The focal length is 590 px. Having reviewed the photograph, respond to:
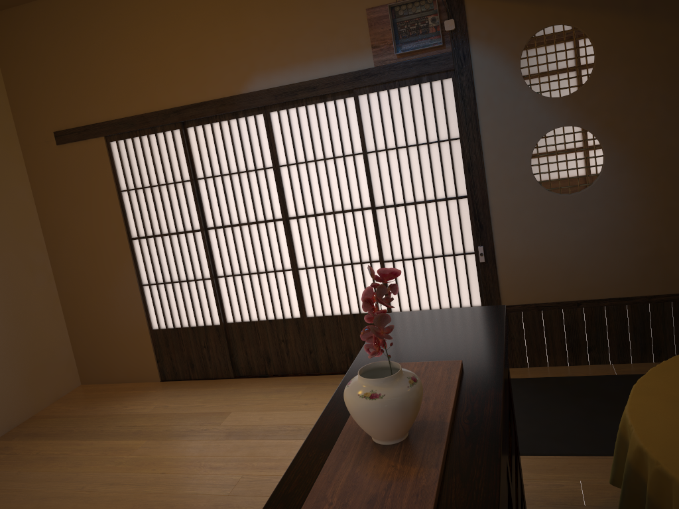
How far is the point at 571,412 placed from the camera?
3270 mm

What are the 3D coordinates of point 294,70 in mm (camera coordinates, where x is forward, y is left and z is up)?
(3949, 305, 1122)

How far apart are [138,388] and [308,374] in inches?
56.0

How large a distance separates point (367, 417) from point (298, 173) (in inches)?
117

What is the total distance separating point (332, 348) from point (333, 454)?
9.86ft

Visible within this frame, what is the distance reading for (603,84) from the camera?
346 centimetres

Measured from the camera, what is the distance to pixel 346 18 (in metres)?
3.79

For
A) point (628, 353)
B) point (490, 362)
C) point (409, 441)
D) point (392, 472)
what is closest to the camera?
point (392, 472)

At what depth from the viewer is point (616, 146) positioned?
3.51m

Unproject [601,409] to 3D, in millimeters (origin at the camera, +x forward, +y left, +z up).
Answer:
(3252, -1451, -951)

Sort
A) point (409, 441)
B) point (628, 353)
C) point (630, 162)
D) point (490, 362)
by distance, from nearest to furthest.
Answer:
1. point (409, 441)
2. point (490, 362)
3. point (630, 162)
4. point (628, 353)

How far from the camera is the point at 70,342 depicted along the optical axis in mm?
4978

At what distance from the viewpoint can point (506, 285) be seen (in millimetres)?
3862

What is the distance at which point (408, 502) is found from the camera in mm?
1153

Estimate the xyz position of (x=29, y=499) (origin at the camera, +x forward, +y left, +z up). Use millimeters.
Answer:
(3324, 1753, -1482)

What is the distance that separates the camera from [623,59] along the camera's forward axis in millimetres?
3401

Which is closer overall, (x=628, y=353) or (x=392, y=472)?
(x=392, y=472)

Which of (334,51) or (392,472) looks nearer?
(392,472)

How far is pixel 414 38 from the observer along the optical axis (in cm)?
368

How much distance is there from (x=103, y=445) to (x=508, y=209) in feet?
9.97

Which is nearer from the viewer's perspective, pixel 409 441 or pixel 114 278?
pixel 409 441

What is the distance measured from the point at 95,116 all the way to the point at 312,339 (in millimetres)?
2354

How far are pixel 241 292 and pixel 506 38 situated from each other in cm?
430
